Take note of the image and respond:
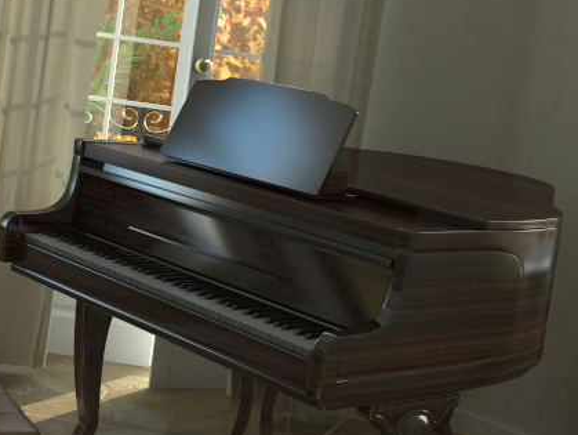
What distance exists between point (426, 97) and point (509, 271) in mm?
2002

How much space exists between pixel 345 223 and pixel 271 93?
62 cm

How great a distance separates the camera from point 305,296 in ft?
10.6

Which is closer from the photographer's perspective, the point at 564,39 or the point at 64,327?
the point at 564,39

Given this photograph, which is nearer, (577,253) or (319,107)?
(319,107)

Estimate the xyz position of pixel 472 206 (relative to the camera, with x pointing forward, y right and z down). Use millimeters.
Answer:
(3431, 512, -33)

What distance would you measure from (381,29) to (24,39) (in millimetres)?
1490

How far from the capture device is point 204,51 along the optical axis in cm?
516

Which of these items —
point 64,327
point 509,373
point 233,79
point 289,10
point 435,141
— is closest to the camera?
point 509,373

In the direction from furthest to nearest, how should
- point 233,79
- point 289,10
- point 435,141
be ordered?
point 435,141 > point 289,10 > point 233,79

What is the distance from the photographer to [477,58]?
5.13m

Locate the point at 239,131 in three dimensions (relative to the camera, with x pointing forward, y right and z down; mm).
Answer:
(3611, -147, -254)

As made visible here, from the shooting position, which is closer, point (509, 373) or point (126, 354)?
point (509, 373)

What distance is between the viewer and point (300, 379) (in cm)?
297

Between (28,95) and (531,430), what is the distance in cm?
249

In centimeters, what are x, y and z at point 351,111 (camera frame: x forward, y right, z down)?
(336, 17, -29)

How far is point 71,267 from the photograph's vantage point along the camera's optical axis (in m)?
3.68

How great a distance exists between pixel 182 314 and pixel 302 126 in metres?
0.63

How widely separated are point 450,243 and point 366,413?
0.47 metres

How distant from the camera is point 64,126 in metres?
5.08

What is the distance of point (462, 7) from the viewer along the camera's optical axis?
5.10 metres

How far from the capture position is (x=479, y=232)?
314 centimetres

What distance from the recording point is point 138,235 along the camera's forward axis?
3.77m
